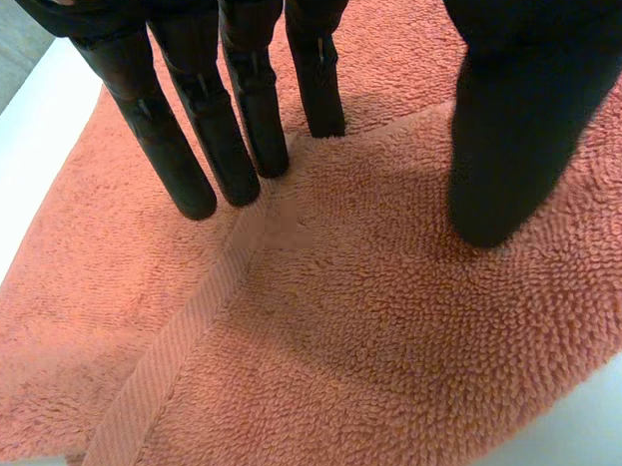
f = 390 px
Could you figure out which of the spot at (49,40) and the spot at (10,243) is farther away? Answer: spot at (49,40)
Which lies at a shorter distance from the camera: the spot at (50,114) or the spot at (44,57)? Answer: spot at (50,114)
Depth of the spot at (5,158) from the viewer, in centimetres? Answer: 40.9
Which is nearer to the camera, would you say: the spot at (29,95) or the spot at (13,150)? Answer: spot at (13,150)
